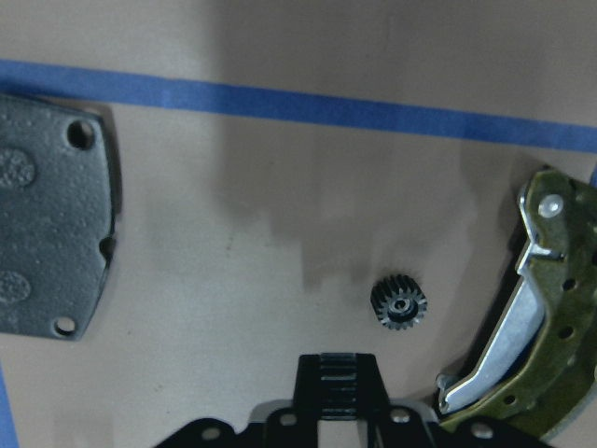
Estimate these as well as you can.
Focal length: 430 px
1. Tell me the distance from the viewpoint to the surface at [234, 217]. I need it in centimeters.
~15.9cm
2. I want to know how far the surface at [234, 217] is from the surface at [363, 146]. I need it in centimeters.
~5.3cm
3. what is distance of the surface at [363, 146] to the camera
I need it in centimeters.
~15.4cm
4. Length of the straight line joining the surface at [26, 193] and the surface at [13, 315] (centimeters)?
~5.0cm
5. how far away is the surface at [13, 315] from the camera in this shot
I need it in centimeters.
~15.5cm
